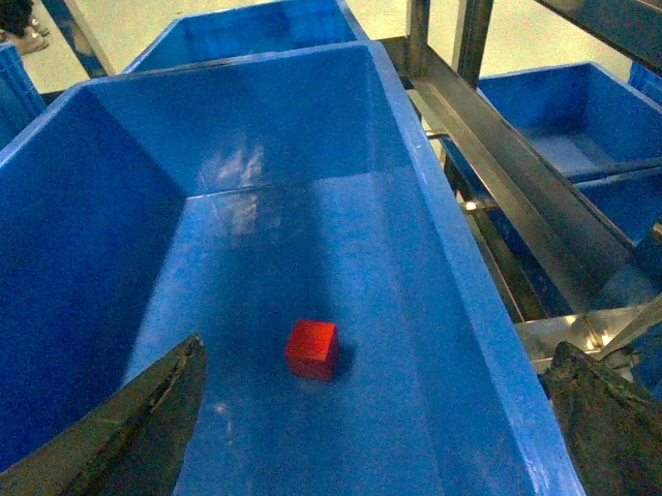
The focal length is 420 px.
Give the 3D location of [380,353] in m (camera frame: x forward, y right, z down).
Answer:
(0.363, 0.033, 0.084)

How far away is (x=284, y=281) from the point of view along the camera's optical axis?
0.449m

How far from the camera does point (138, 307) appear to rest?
44.6 cm

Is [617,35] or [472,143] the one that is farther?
[472,143]

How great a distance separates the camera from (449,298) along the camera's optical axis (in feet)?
0.701

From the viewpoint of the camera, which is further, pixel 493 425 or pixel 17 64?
pixel 17 64

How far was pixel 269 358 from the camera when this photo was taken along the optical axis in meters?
0.376

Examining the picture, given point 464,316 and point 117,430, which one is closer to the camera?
point 117,430

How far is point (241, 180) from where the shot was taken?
1.872ft

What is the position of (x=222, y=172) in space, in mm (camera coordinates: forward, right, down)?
(560, -161, -117)

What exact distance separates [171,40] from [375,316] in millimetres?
666

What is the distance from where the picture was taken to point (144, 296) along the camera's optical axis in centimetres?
45.7

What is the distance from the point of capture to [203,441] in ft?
1.069

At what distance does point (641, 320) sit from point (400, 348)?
19.0 cm

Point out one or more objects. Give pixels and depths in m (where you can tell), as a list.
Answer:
- magnetic block [312, 348]: 0.325 m
- large blue bin [124, 227]

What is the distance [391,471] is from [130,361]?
263 mm

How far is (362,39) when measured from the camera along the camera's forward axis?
526 millimetres

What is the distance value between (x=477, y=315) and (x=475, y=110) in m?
0.577
